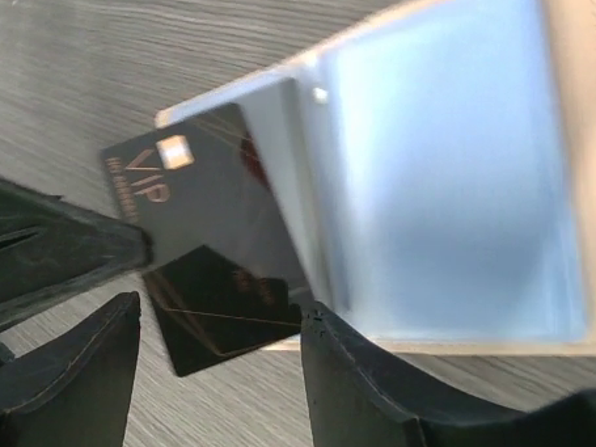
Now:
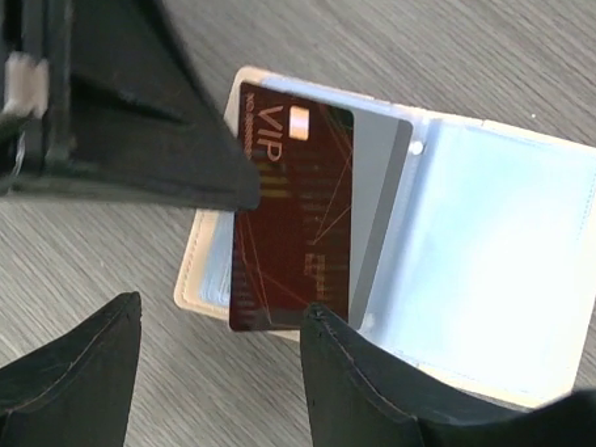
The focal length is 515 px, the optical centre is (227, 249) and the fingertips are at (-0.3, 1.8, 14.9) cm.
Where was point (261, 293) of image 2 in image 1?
[198, 332]
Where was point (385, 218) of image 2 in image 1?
[312, 189]
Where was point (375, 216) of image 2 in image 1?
[300, 193]
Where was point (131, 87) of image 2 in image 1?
out of view
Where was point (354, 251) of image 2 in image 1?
[297, 238]
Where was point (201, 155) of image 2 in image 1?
[60, 249]
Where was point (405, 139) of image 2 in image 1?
[294, 98]
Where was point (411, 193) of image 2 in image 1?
[332, 145]
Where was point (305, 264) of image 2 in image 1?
[238, 282]
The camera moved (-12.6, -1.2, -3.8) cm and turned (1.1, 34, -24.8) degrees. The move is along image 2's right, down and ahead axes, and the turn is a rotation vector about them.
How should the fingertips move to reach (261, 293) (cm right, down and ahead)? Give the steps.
Same point in image 1: (198, 332)
Lens distortion: small
With the camera's turn undone = (198, 332) rotated by (-1.1, -34, 24.8) degrees = (-203, 262)
Shift in x = -203 - 261 = -464 px
Pixels from centre = -203 - 227 = -430 px
Depth = (focal length × move right - pixels from centre × move ahead) / shift = (515 × (-12.6) - (-430) × (-3.8)) / (-464) = (-6489 - 1634) / (-464) = -8123 / (-464) = 17.5 cm
Right of the camera = (x - centre x) × depth / focal length = (261 - 227) × 17.5 / 515 = 1.2 cm
Down from the camera = (y - centre y) × depth / focal length = (293 - 249) × 17.5 / 515 = 1.5 cm
From the fingertips = (right, down, depth) - fingertips = (1.2, 1.5, 17.5) - (-0.3, 1.8, 14.9) = (1.5, -0.3, 2.6) cm
Between the fingers? no
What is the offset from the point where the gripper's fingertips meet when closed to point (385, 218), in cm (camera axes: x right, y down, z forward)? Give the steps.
Same point in image 1: (312, 189)
Lens distortion: small
With the camera's turn undone = (312, 189) rotated by (-1.1, -34, 24.8) degrees = (19, 169)
Shift in x = 19 - 385 = -366 px
Pixels from centre = 19 - 227 = -208 px
Depth = (focal length × move right - pixels from centre × move ahead) / shift = (515 × (-12.6) - (-208) × (-3.8)) / (-366) = (-6489 - 790.4) / (-366) = -7279.4 / (-366) = 19.9 cm
Right of the camera = (x - centre x) × depth / focal length = (385 - 227) × 19.9 / 515 = 6.1 cm
Down from the camera = (y - centre y) × depth / focal length = (218 - 249) × 19.9 / 515 = -1.2 cm
From the fingertips = (right, down, depth) - fingertips = (6.1, -1.2, 19.9) - (-0.3, 1.8, 14.9) = (6.4, -3.0, 5.0) cm
Between the fingers? no
